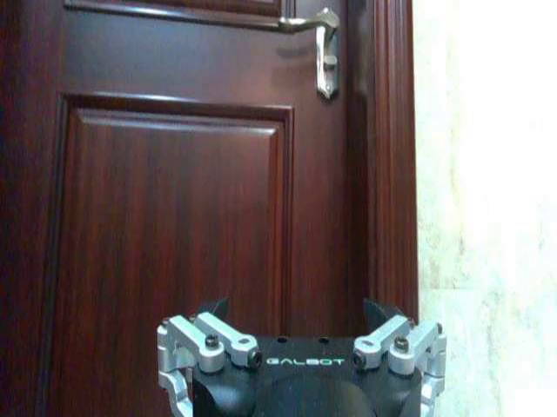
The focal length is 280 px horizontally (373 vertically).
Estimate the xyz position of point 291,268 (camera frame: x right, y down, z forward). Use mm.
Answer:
(17, 85, 570)

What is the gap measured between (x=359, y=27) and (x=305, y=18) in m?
0.12

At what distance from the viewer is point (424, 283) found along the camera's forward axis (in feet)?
1.61

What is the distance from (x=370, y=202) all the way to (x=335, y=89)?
210 mm

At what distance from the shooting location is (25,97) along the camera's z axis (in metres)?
0.52

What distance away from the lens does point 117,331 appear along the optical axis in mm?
527

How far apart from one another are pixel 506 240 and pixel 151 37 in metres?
0.72

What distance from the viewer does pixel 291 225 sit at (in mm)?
573

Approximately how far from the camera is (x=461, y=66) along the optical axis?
0.53m

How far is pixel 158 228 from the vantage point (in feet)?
1.78

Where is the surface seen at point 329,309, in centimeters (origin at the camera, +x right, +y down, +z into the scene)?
(9.4, 14.7, 57.3)

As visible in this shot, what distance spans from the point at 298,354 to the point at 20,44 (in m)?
0.68

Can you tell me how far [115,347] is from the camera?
52.7 centimetres

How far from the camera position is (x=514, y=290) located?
50.5 centimetres

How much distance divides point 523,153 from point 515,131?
0.03 meters

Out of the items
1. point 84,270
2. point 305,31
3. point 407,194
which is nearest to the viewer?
point 407,194

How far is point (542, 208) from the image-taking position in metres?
0.52

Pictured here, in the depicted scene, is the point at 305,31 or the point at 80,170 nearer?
the point at 80,170

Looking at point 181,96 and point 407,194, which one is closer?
point 407,194

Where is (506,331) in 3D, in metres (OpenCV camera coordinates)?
(0.392, 0.157, 0.499)

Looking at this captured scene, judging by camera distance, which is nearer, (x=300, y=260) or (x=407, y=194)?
(x=407, y=194)

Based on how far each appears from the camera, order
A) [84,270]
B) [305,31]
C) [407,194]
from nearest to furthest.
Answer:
[407,194]
[84,270]
[305,31]

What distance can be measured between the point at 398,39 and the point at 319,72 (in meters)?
0.16
